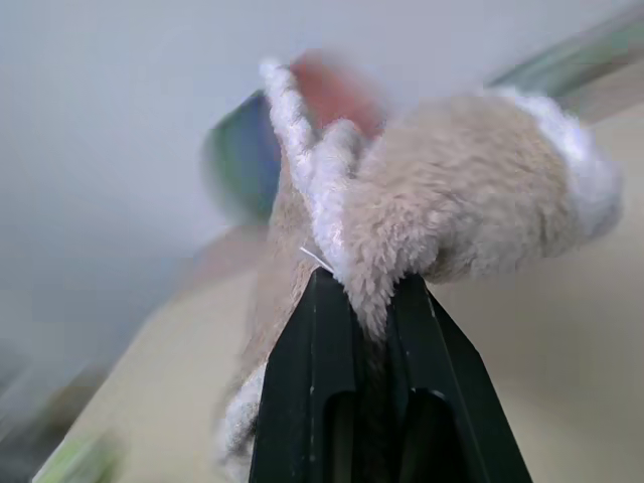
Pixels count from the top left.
Input: Determine whether the cloth at (444, 222) is located at a distance greater than 10 cm from the camera. Yes or no?
Output: no
Input: Determine whether pixel (386, 360) is located at a distance greater than 17 cm from the camera. Yes or no?
Output: no
Input: Determine whether pixel (271, 358) is located at a distance greater than 4 cm from the camera. Yes or no?
Output: yes
Input: Determine whether pixel (110, 139) is located at a distance greater than 100 cm from the camera. Yes or no?
Output: no
Input: Determine whether pixel (437, 338) is located at a distance greater than 9 cm from the camera. Yes or no?
Output: no
Input: Determine whether pixel (468, 350) is located at a distance greater than 5 cm from the camera. Yes or no?
Output: yes
Input: What's the distance from my viewpoint to pixel (564, 191)? Give it in cm.
Output: 7.6
